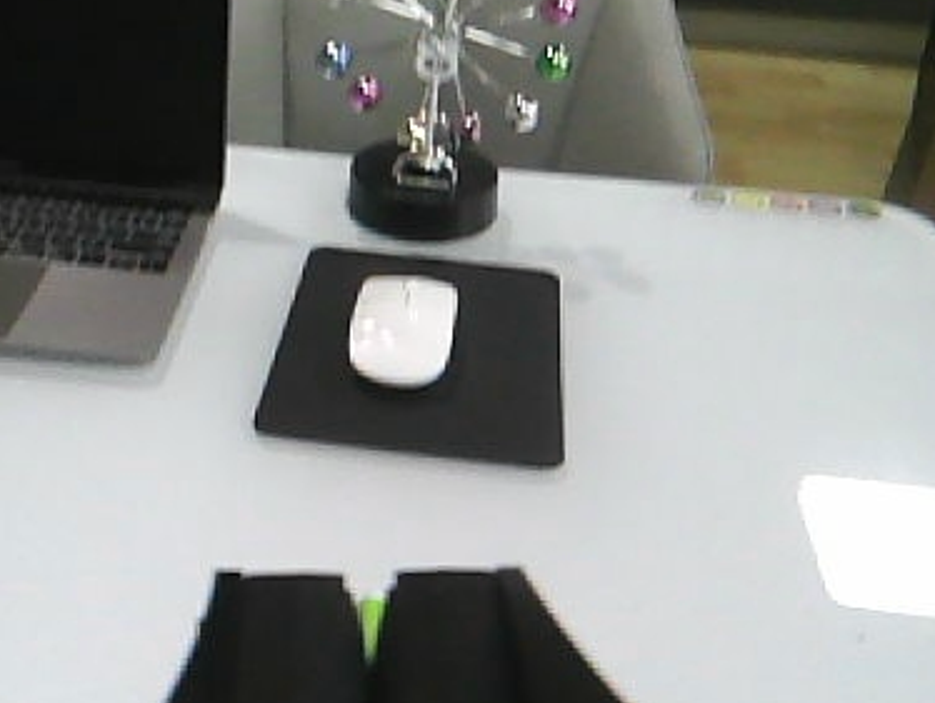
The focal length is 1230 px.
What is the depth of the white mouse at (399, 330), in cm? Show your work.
Actual span ~ 5.8 cm
Opposite edges: (350, 323), (452, 338)
Apparent span = sqrt((452 - 350)**2 + (338 - 323)**2) = 103 px
Distance = focal length * actual span / apparent span = 1230 * 5.8 / 103 = 69.3 cm
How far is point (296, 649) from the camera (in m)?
0.101
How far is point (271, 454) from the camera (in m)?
0.631
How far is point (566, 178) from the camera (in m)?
0.920
